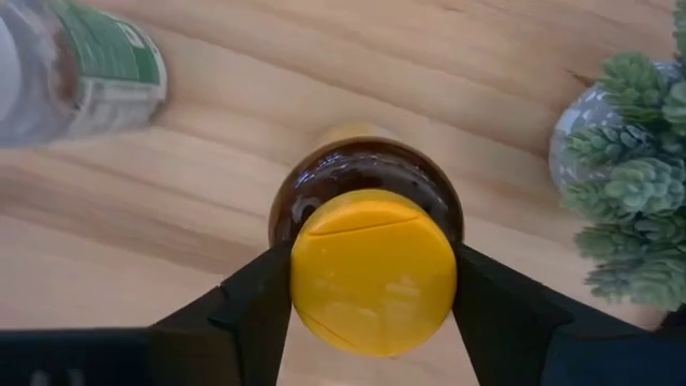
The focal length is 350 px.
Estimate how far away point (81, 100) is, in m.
0.138
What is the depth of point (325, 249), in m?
0.091
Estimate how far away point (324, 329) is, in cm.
9.5
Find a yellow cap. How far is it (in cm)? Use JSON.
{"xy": [375, 271], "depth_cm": 9.1}
